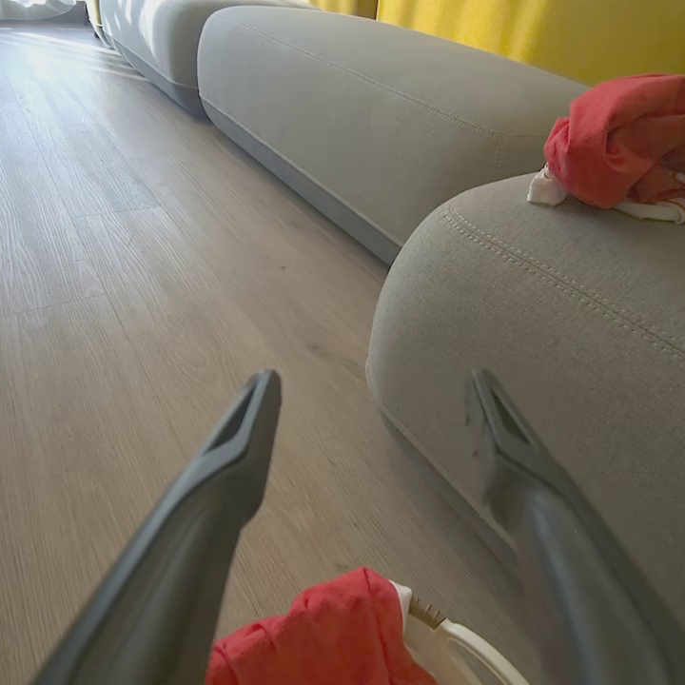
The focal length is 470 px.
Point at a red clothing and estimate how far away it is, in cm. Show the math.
Position in the image: (636, 131)
Opposite edges: (641, 203), (656, 74)
Apparent size = √((656 − 641)² + (203 − 74)²) = 130 px
Physical size ≈ 9.4 cm
Depth = focal length × physical size / apparent size = 470 × 9.4 / 130 = 34.0 cm
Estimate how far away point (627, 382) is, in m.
0.297
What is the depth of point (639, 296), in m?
0.312
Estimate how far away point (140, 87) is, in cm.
181.9
